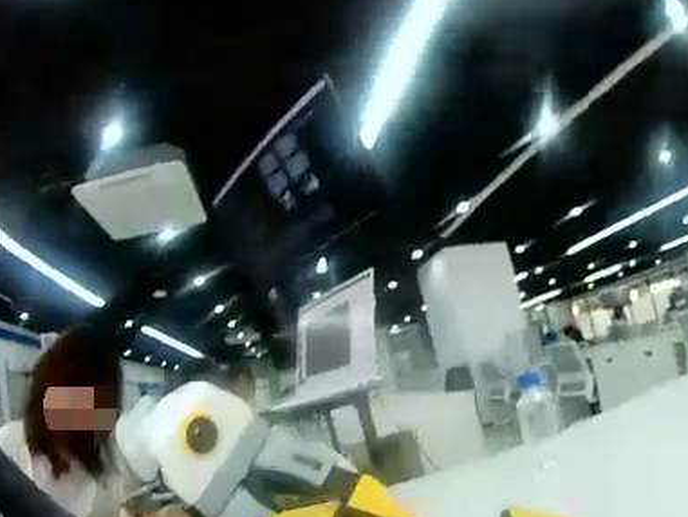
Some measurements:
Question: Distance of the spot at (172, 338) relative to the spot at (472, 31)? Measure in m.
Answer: 5.858 m

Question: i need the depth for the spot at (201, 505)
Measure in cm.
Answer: 18.4 cm

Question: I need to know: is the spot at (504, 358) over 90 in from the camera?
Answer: Yes

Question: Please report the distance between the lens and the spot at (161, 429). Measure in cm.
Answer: 19.1 cm

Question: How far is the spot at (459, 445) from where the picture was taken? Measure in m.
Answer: 1.869 m

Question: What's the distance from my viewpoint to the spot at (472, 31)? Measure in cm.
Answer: 211.7 cm

